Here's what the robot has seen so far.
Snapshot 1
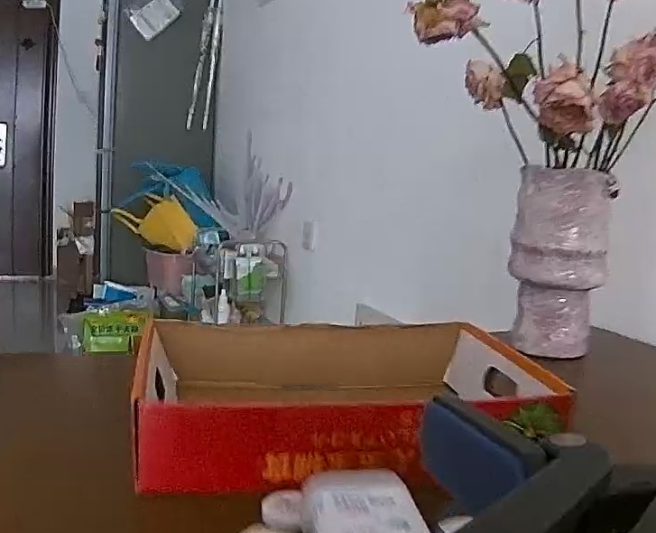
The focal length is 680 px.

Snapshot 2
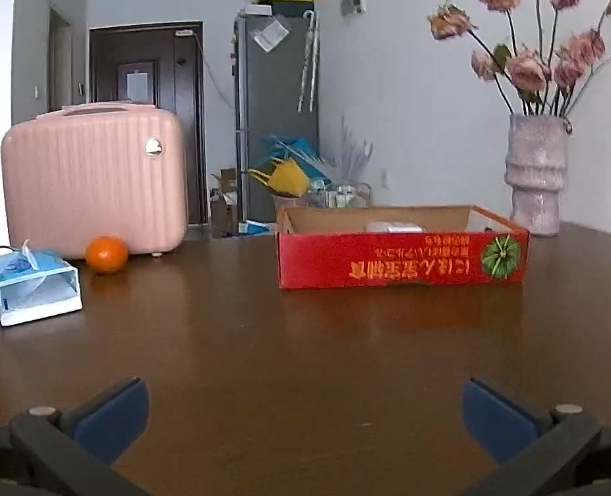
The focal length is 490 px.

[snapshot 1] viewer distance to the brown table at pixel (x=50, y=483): 0.4 m.
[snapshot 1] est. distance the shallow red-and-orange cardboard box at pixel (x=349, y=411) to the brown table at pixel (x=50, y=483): 0.2 m.
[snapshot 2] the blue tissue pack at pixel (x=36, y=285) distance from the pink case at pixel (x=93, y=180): 0.3 m.
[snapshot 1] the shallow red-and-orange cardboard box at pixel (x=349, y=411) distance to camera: 0.5 m.
